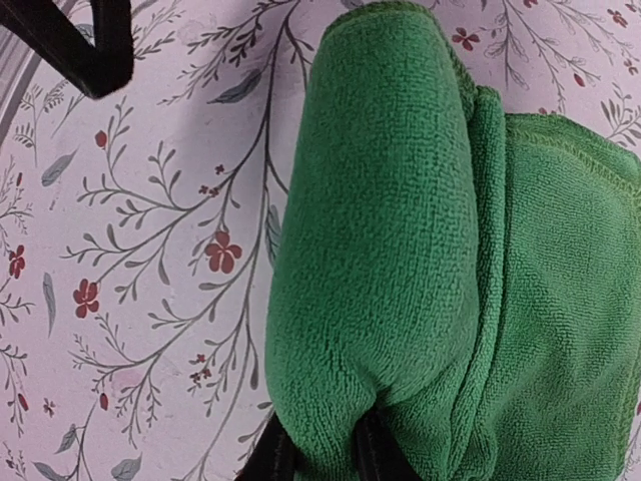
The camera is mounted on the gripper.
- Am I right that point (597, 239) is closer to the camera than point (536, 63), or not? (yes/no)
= yes
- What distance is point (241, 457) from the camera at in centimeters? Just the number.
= 11.5
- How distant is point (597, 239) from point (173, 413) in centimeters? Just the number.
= 18.5
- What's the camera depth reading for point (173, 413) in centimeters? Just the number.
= 11.9
